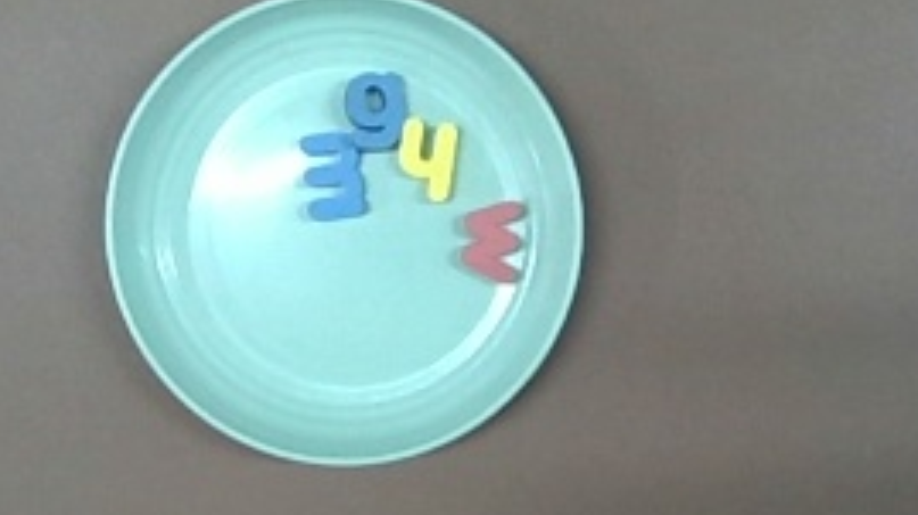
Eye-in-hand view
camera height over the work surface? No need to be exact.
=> 581 millimetres
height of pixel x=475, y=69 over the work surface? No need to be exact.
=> 15 millimetres
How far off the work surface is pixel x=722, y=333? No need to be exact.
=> 0 millimetres
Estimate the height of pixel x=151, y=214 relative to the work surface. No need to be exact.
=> 16 millimetres
